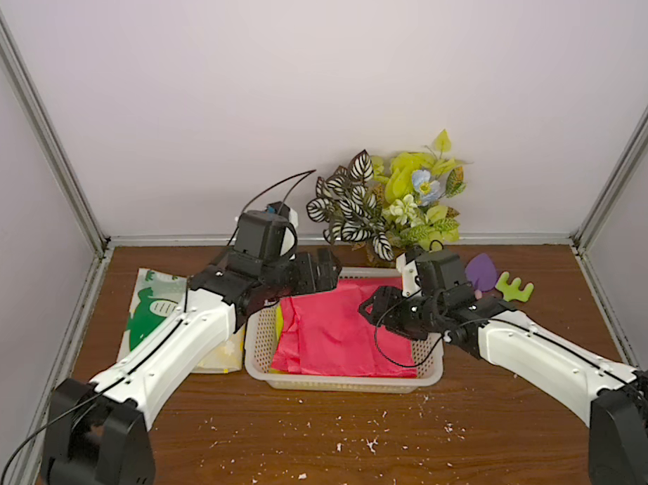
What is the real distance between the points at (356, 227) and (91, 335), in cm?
60.3
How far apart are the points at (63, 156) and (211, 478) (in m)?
0.722
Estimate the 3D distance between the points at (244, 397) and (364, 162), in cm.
50.7
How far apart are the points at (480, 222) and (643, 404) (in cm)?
74.8
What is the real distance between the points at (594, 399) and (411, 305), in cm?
33.8
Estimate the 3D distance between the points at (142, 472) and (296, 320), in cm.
52.0
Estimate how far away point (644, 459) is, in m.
0.472
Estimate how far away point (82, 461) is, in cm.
49.1
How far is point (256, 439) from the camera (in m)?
0.920
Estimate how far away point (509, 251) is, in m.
1.225
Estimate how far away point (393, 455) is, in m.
0.895
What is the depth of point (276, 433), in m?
0.928
